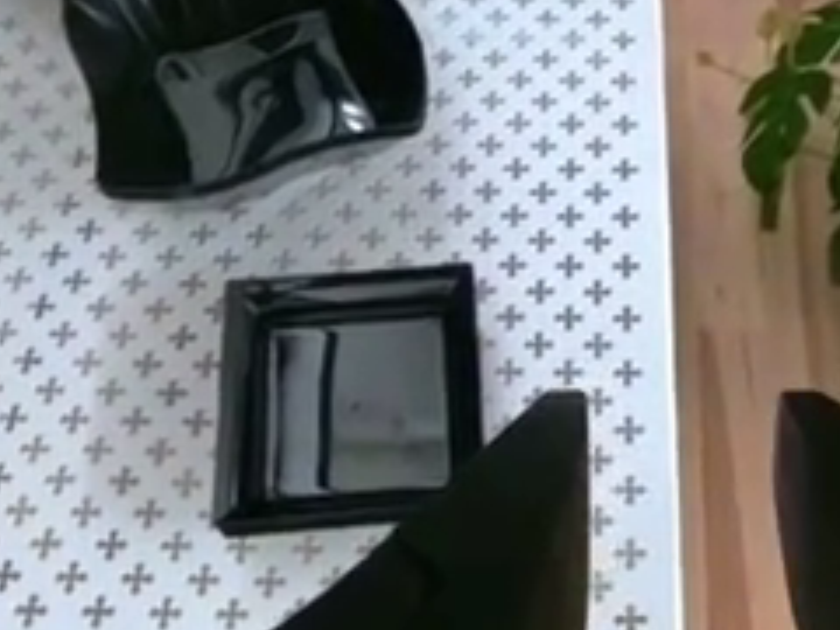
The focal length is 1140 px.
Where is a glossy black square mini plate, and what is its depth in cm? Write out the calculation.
Pixel: (351, 355)
Endpoints: (222, 407), (477, 393)
Apparent size = √((477 - 222)² + (407 - 393)²) = 255 px
Actual size ≈ 6.1 cm
Distance = focal length × actual size / apparent size = 1140 × 6.1 / 255 = 27.3 cm
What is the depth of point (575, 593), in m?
0.09
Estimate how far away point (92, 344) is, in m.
0.30
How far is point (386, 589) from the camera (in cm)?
6.7
